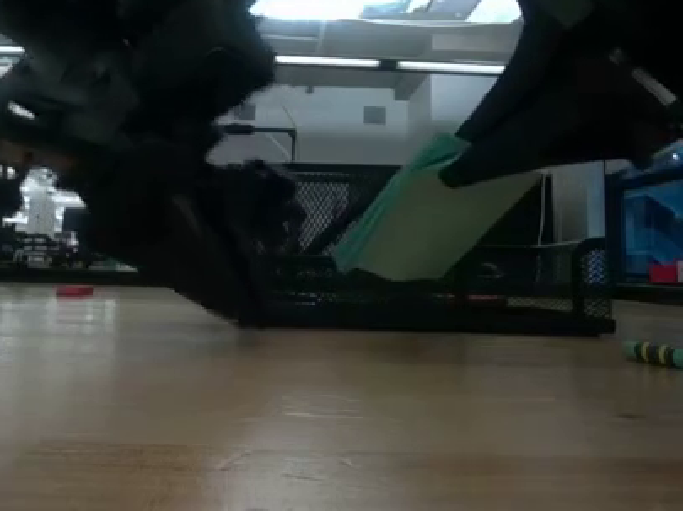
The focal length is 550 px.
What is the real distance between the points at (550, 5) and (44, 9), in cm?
27.0
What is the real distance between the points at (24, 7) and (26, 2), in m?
0.004
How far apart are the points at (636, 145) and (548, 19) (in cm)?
5.7
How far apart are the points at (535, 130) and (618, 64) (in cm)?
4.1
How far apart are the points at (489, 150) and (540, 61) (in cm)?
3.9
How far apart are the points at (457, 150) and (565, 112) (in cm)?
4.4
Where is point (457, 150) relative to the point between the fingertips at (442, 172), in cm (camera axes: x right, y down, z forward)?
0.4, -0.9, -0.9
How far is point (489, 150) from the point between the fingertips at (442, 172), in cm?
2.5
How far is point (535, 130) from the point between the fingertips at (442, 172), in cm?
4.3
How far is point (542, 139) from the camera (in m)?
0.22
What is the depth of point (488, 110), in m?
0.23
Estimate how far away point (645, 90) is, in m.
0.20
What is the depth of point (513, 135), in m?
0.22
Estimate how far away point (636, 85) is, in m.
0.20
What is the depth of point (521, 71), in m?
0.22
